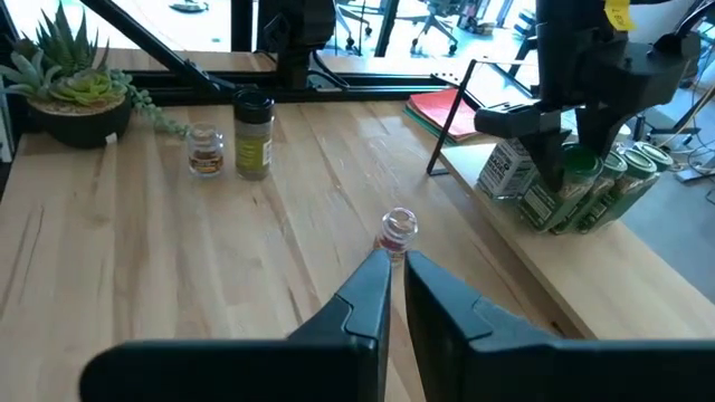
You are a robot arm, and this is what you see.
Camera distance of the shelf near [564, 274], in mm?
I'd say 405 mm.
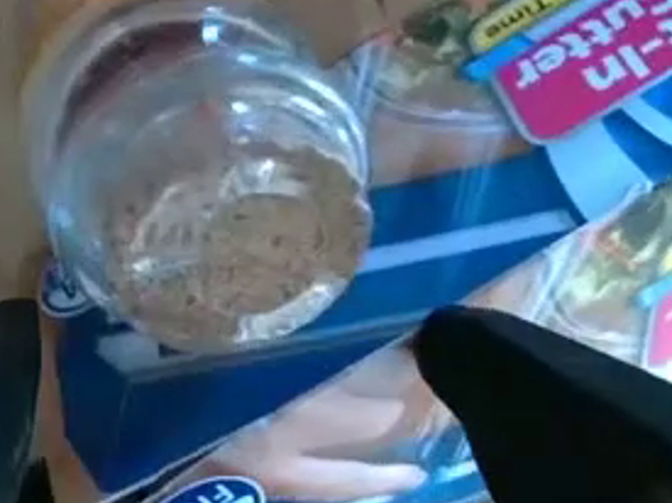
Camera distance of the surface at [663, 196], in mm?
I'd say 114 mm.
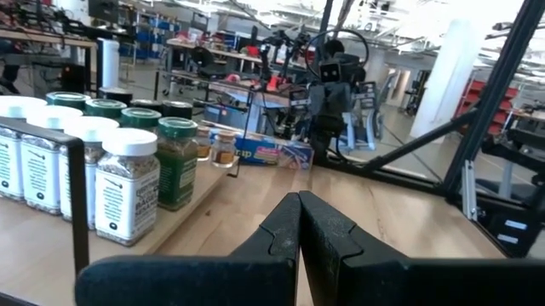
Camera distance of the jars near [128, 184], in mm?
I'd say 216 mm.
